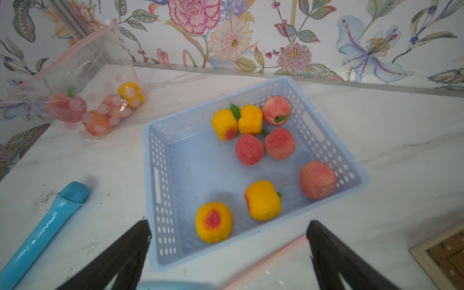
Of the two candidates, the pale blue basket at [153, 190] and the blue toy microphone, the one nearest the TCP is the pale blue basket.
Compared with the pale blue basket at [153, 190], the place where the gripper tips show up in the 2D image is lower.
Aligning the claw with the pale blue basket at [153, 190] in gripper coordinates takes 12.8 cm to the left and 11.3 cm down.
